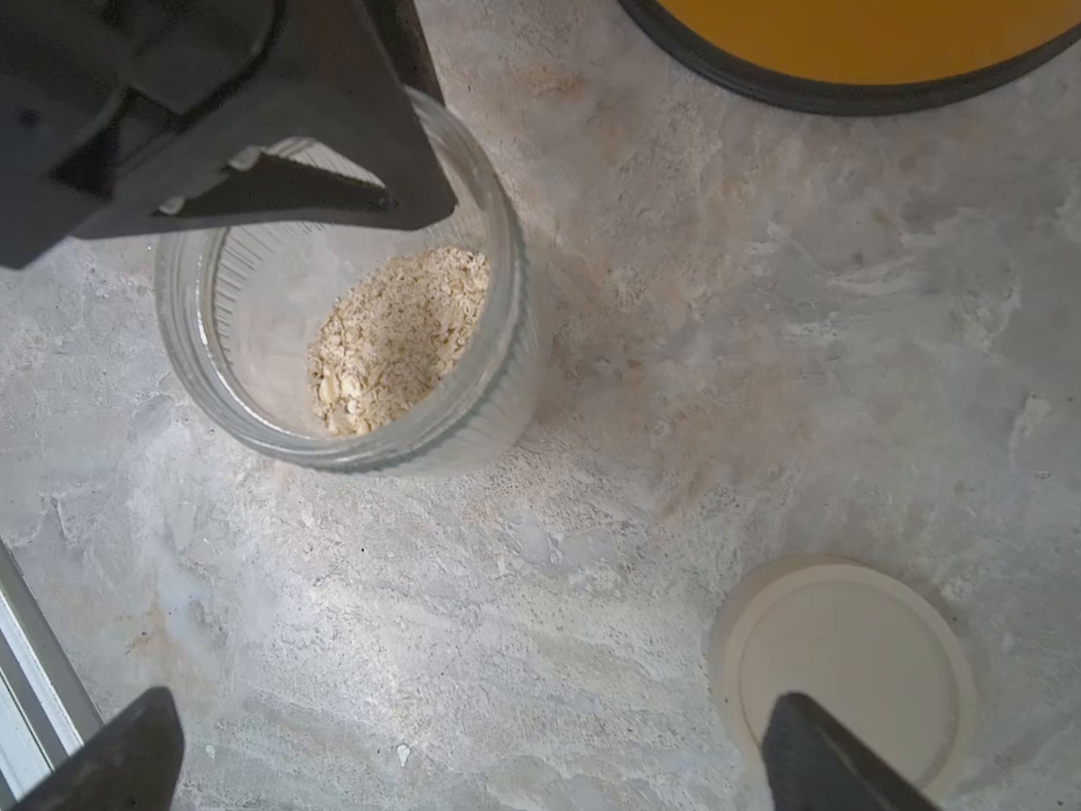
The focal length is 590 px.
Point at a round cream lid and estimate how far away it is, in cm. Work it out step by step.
Pixel: (824, 628)
Edges: (711, 650), (972, 691)
Size in the image = sqrt((972 - 711)^2 + (691 - 650)^2) = 264 px
Physical size: about 9.2 cm
Depth = focal length * physical size / size in the image = 590 * 9.2 / 264 = 20.6 cm
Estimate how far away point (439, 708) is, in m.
0.240
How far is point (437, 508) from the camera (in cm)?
25.0
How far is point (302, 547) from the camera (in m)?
0.256
